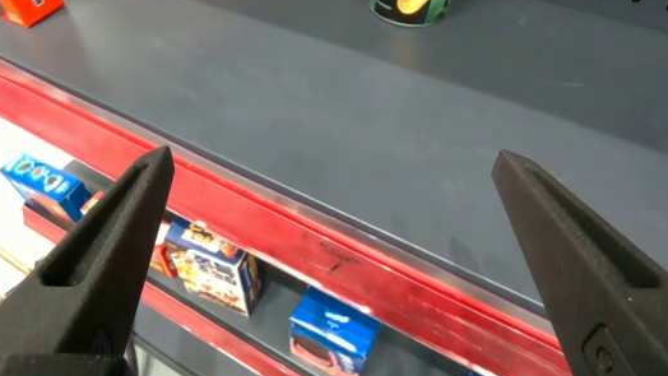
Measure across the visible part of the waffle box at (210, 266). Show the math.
True size ≈ 14.6 cm
Endpoints: (167, 240), (258, 296)
Size in pixels = √((258 - 167)² + (296 - 240)²) = 107 px
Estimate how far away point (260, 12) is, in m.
0.369
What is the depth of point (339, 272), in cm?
27.1
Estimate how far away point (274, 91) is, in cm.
31.0
